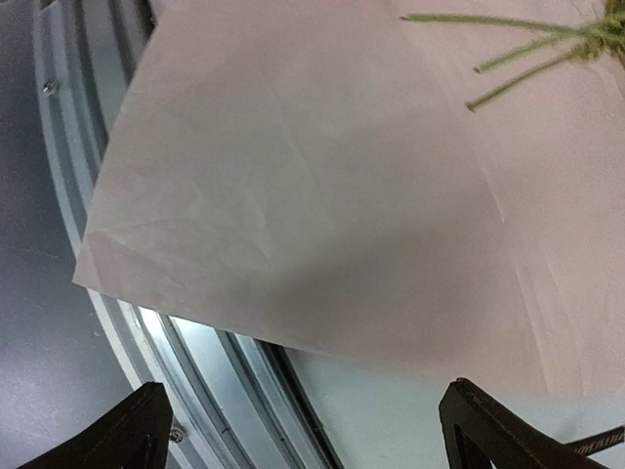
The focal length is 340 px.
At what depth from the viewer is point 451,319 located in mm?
192

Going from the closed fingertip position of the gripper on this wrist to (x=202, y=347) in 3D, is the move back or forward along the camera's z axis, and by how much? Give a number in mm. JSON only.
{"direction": "forward", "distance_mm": 82}

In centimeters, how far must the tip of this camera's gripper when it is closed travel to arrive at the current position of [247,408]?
10.4

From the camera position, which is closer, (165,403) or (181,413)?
(165,403)

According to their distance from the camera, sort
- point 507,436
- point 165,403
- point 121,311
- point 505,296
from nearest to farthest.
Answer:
point 507,436
point 165,403
point 121,311
point 505,296

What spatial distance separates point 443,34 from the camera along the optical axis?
0.623 ft

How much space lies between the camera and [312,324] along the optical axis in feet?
0.625

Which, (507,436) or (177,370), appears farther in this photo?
(177,370)

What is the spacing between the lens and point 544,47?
19.2cm

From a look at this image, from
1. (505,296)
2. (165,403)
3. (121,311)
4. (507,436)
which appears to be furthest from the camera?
(505,296)

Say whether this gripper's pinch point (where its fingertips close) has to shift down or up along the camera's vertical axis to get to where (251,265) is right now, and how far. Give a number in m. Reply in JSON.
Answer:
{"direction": "up", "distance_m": 0.034}

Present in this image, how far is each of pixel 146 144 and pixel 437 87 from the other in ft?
0.598

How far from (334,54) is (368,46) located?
0.077 ft

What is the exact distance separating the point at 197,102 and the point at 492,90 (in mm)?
194

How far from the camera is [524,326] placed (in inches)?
7.63

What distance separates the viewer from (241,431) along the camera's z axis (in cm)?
17.7

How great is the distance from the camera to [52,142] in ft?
0.560

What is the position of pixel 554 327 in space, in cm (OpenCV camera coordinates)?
(18.3, 6.8, 19.5)

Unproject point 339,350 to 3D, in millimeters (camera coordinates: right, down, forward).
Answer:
(20, 68, 191)

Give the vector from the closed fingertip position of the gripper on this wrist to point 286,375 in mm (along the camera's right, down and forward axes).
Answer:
(-13, 32, 94)

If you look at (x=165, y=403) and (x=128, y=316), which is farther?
(x=128, y=316)

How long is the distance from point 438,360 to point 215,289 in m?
0.144

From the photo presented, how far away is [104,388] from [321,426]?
142 millimetres

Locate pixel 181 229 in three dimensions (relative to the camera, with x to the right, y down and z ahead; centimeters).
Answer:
(-6.9, -0.3, 17.8)

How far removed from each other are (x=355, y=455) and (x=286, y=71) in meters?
0.252

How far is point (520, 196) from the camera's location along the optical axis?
0.632ft

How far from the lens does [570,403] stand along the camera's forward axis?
196mm
